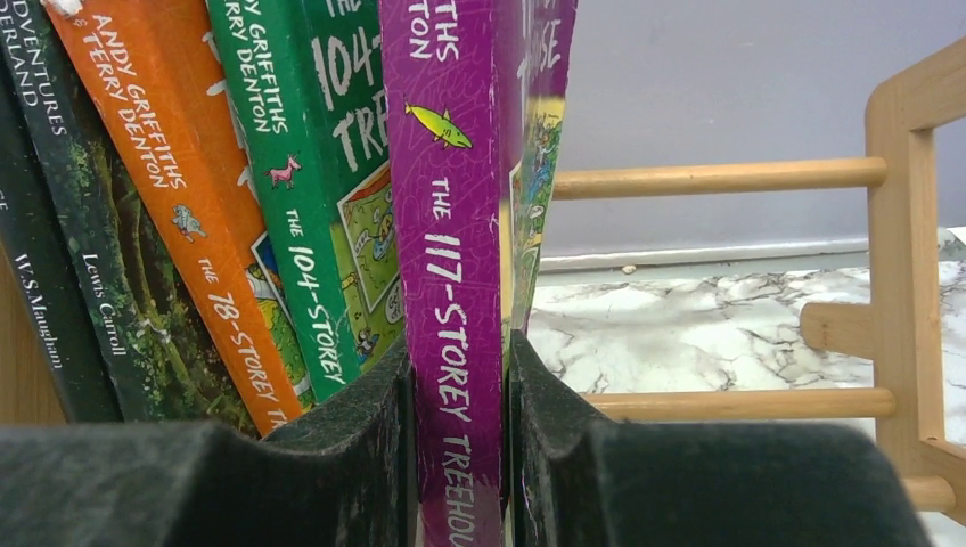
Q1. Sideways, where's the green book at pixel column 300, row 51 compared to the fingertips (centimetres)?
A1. left by 3.6 cm

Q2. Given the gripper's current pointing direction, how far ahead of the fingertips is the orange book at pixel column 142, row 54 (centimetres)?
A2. about 2.4 cm

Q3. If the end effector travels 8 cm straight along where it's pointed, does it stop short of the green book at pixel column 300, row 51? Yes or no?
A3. no

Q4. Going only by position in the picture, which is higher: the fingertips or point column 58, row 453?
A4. the fingertips

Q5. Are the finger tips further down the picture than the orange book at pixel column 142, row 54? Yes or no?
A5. yes

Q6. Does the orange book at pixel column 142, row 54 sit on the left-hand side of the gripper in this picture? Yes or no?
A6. yes

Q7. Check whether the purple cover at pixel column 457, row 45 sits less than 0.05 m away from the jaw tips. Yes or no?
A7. no

